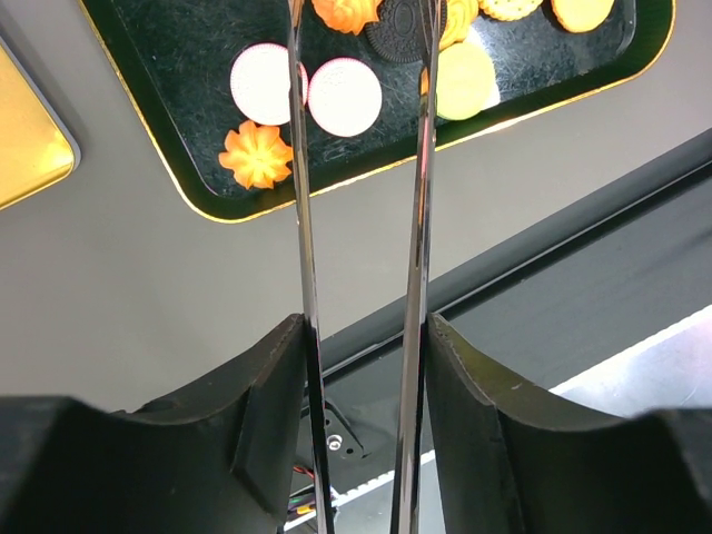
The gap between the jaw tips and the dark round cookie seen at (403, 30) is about 18.3cm.
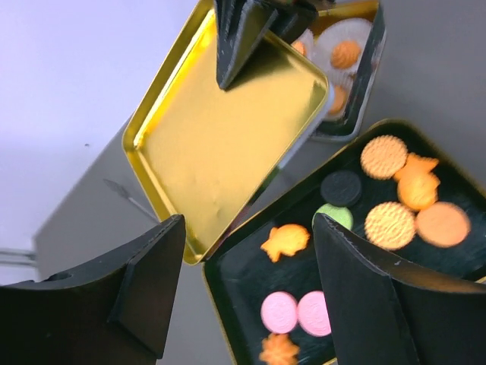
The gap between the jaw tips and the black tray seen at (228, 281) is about 27.6cm.
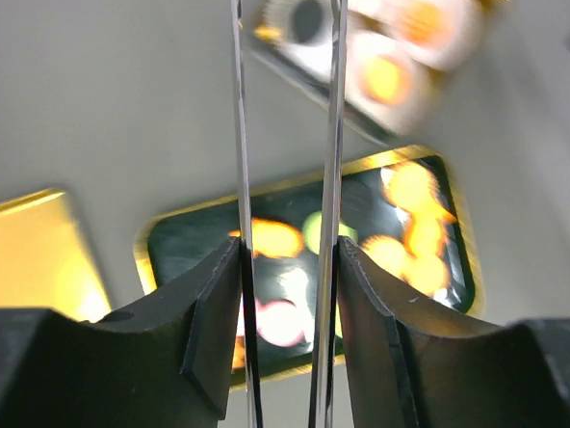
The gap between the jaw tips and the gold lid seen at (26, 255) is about 34.3cm.
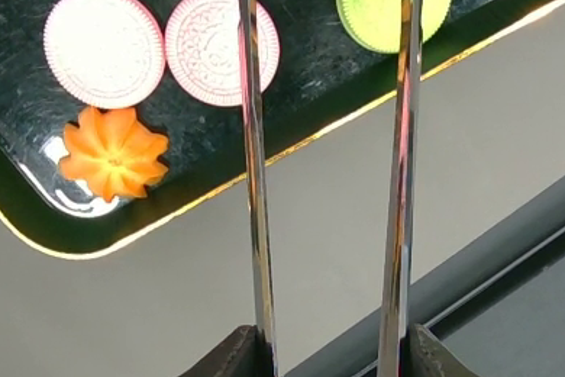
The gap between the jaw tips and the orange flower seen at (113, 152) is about 14.2cm.
